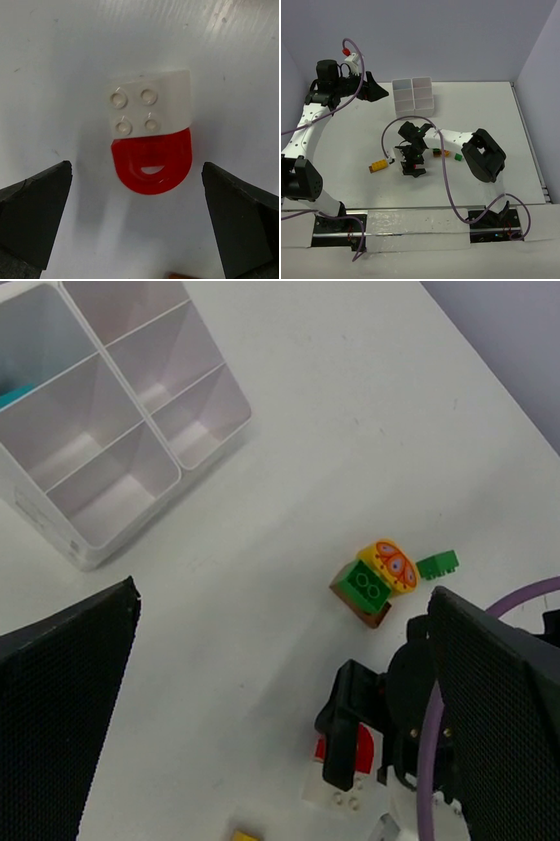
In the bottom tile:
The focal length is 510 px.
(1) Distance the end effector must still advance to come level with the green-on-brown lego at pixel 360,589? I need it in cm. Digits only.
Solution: 19.3
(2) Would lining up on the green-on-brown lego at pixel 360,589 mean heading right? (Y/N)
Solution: Y
